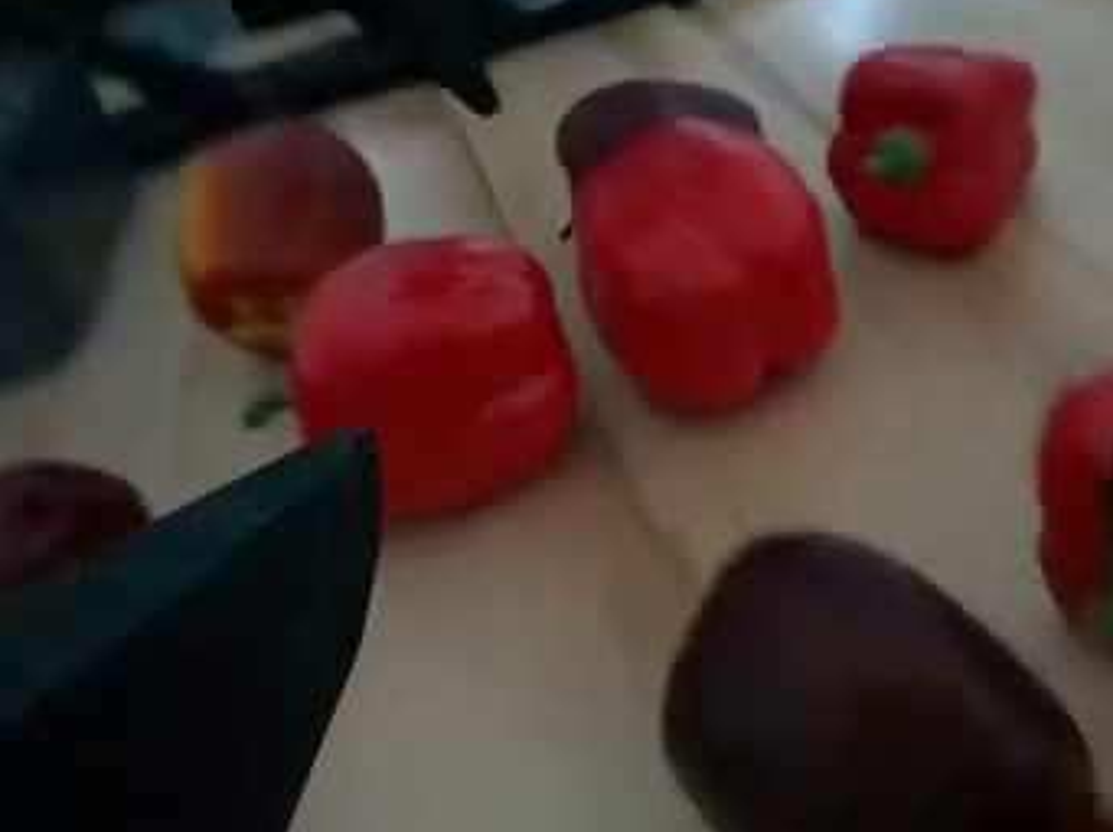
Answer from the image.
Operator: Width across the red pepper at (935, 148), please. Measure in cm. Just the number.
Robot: 6.8
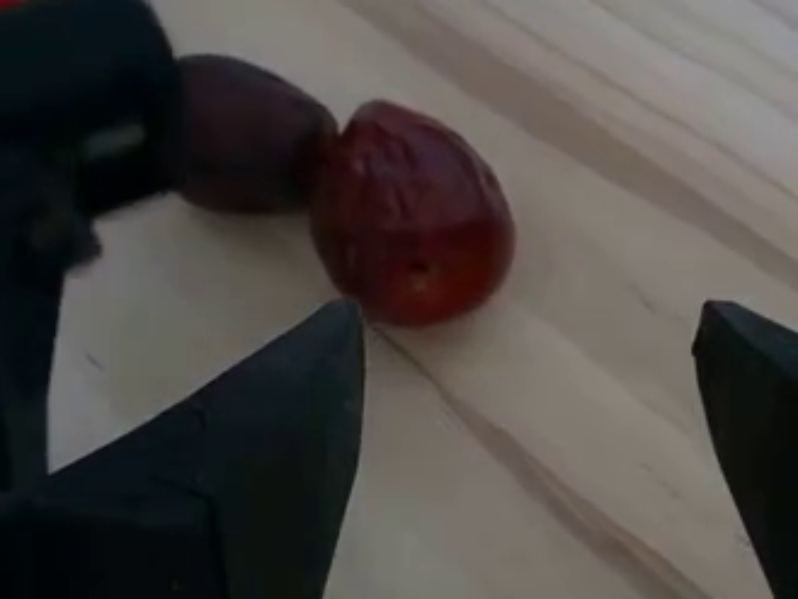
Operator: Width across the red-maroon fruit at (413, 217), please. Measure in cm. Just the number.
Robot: 7.7
